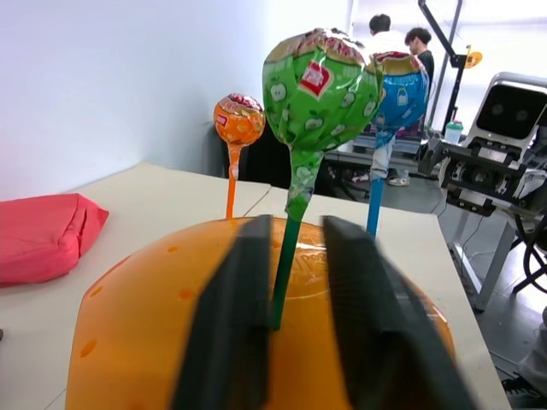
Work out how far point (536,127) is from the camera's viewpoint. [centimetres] About 24.1 centimetres
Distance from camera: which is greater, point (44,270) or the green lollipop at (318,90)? Point (44,270)
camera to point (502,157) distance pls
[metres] About 0.253 metres
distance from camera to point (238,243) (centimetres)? About 8.4 centimetres
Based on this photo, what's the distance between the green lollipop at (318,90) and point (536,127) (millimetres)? About 233 millimetres
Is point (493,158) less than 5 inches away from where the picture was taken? No
